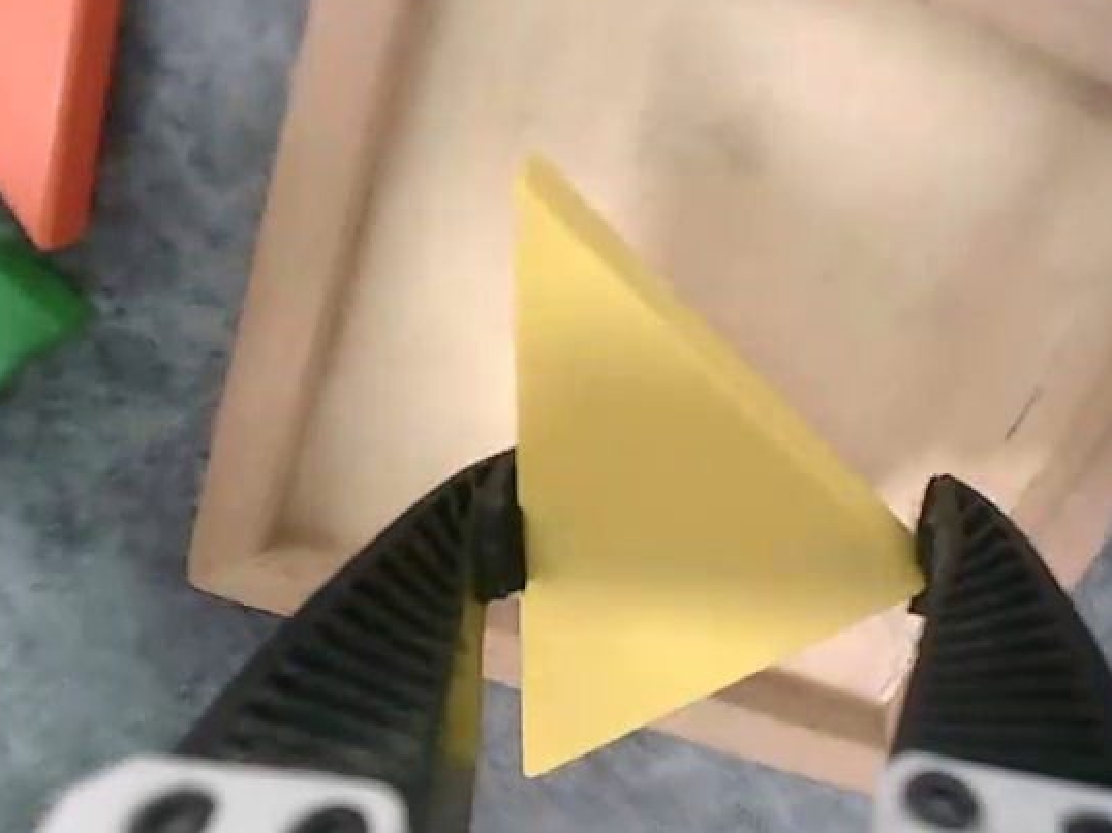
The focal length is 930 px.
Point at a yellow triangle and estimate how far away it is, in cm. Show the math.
Pixel: (703, 542)
Edges: (519, 467), (839, 462)
Apparent size = √((839 − 519)² + (467 − 462)²) = 320 px
True size ≈ 3.8 cm
Depth = focal length × true size / apparent size = 930 × 3.8 / 320 = 11.0 cm
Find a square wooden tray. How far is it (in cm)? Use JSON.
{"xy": [974, 187], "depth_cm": 12.1}
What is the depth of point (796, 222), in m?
0.123
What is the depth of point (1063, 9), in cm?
10.5
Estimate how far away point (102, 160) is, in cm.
12.5
